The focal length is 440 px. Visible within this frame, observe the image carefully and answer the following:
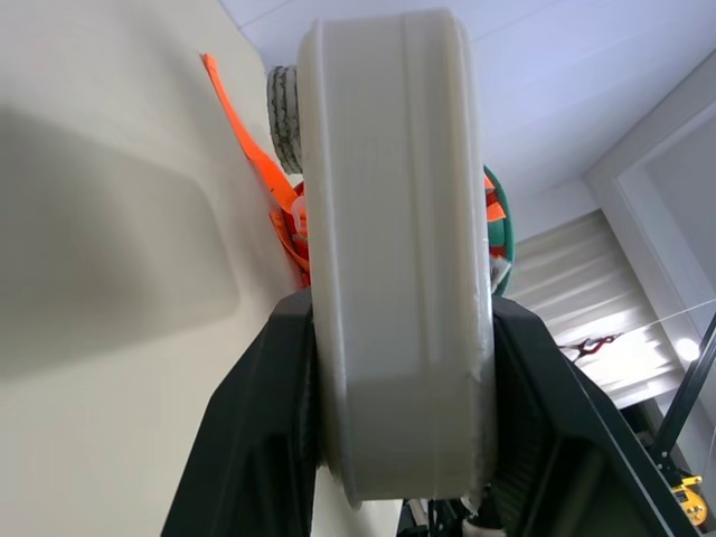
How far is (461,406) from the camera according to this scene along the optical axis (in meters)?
0.066

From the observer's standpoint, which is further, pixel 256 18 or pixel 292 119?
pixel 256 18

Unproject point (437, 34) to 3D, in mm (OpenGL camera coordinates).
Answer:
(13, 38, -70)

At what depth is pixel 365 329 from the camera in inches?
2.63

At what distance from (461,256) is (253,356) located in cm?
3.5

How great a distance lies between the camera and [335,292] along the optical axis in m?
0.067

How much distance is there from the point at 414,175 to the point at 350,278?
0.062 feet

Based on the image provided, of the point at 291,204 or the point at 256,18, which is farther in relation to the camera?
the point at 256,18

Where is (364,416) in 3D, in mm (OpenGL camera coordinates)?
(1, -22, -67)

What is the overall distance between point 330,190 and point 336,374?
0.028 metres

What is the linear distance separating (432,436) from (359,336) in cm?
1.9

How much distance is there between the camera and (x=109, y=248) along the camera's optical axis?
186mm

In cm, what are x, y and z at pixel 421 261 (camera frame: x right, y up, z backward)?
(1.0, 0.1, -6.7)

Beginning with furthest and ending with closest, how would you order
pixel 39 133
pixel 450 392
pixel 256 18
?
pixel 256 18 > pixel 39 133 > pixel 450 392

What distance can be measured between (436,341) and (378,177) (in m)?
0.027

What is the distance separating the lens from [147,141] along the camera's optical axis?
0.800 feet

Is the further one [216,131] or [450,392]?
[216,131]

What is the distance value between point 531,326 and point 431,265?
2.0cm

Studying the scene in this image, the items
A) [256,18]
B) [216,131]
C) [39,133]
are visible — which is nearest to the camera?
[39,133]

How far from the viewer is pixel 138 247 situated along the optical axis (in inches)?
8.07

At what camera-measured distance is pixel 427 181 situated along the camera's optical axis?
6.8 centimetres

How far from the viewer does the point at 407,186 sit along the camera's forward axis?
0.225ft

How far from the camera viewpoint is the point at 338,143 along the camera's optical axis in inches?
2.73
